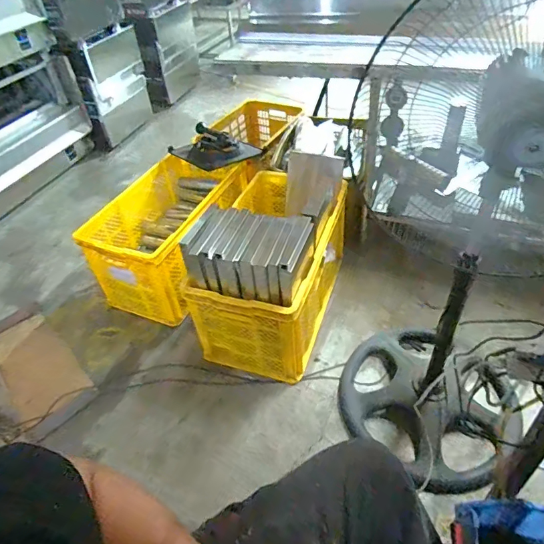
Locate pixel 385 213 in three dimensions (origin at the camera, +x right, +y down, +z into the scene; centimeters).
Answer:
(44.6, -23.2, 166.9)

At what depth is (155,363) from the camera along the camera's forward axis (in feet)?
4.835

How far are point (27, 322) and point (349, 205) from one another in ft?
4.317

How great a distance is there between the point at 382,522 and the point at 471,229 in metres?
1.250

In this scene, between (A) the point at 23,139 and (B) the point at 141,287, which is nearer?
(B) the point at 141,287

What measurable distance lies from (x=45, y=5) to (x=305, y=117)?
1.441 meters

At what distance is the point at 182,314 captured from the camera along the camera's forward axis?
1611 millimetres

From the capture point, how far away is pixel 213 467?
4.041ft

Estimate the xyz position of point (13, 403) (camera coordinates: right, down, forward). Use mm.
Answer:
(-820, 412, 1387)

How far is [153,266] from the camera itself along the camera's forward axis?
137.3 cm

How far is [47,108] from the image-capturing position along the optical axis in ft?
7.766

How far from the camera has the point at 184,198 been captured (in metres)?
1.973

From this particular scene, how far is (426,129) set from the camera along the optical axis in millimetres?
1872

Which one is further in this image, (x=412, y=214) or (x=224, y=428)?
(x=412, y=214)

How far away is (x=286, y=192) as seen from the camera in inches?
64.04

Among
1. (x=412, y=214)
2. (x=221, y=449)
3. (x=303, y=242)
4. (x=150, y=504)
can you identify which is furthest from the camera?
(x=412, y=214)

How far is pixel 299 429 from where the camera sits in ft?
4.181

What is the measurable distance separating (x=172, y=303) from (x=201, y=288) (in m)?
0.361

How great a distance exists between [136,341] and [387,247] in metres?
1.014

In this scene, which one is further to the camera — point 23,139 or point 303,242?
point 23,139

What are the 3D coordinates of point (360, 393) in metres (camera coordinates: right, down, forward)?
(0.267, 0.360, 1.315)

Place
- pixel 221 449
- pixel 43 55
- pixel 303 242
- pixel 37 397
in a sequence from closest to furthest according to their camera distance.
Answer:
pixel 303 242 → pixel 221 449 → pixel 37 397 → pixel 43 55

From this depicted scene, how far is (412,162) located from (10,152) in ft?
6.625
